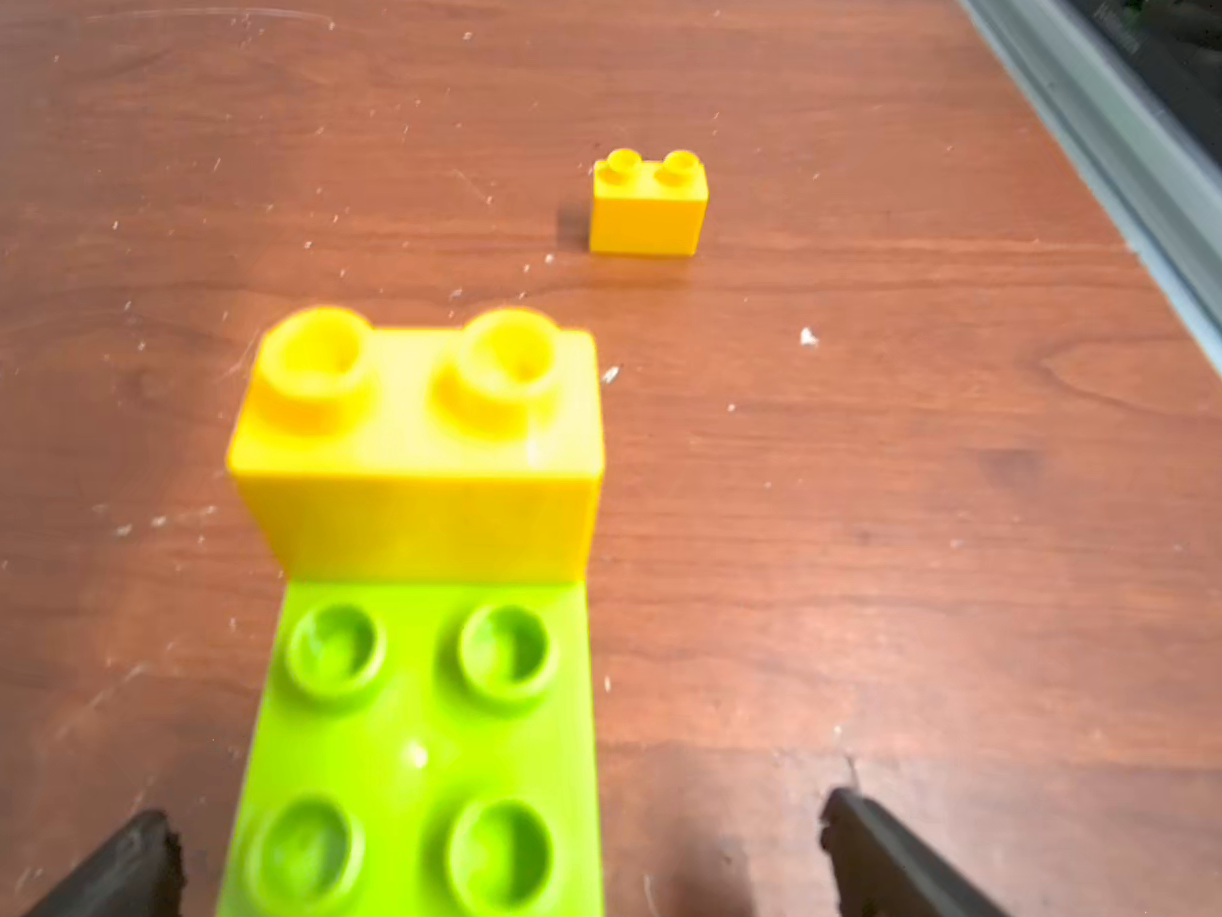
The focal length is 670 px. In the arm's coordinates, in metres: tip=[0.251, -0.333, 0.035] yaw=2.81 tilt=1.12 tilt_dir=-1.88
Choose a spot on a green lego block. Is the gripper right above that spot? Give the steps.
Green lego block: at (409, 894)
Spot straight below the gripper: (513, 825)
Offset right in the picture ≈ -0.008 m
Offset up in the picture ≈ -0.009 m
Picture right, in the arm's axes = (cos(yaw), sin(yaw)) = (cos(2.81), sin(2.81)) = (-0.946, 0.326)
Picture up, in the arm's axes = (-sin(yaw), cos(yaw)) = (-0.326, -0.946)
Move = offset right · picture right + offset up · picture up = -0.008 · (-0.946, 0.326) + (-0.009) · (-0.326, -0.946) = (0.011, 0.006) m
Goal = tip + move = (0.251, -0.333) + (0.011, 0.006) = (0.262, -0.327) m
Distance to move = √(0.011² + 0.006²) = 0.013 m
Lined up (within 0.02 m)? 0.013 < 0.02, so yes
